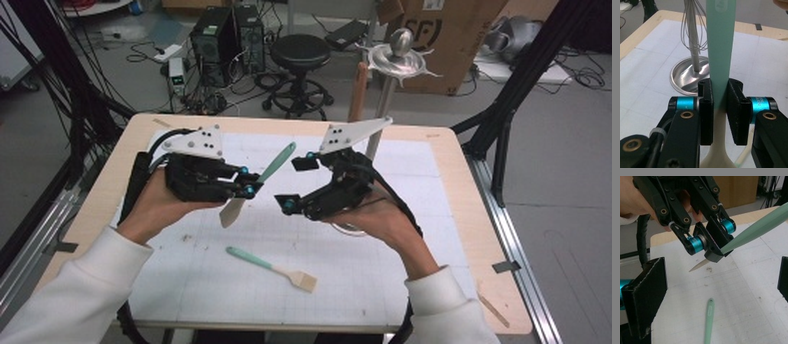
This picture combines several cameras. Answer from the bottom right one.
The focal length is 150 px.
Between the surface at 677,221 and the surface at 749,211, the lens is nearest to the surface at 677,221.
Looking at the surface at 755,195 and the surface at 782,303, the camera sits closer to the surface at 782,303.
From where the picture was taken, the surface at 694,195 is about 16.9 cm away.
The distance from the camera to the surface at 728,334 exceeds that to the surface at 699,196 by 15.1 cm.
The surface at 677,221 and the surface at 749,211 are 186.3 cm apart.
